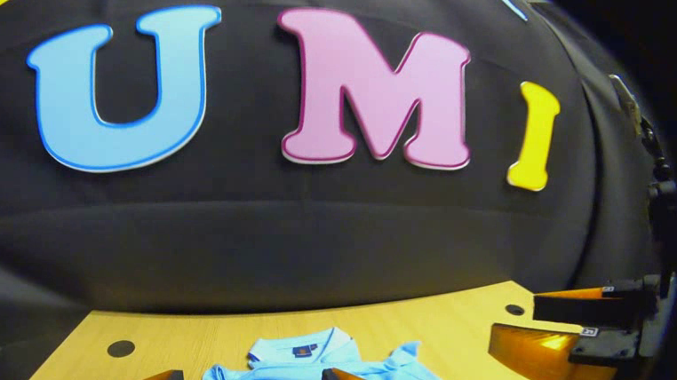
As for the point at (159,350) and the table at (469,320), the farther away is the table at (469,320).
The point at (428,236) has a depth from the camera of 21 inches.
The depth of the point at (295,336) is 16 inches.
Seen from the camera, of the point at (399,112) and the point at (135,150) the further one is the point at (399,112).
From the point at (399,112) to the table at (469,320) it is 18 inches.
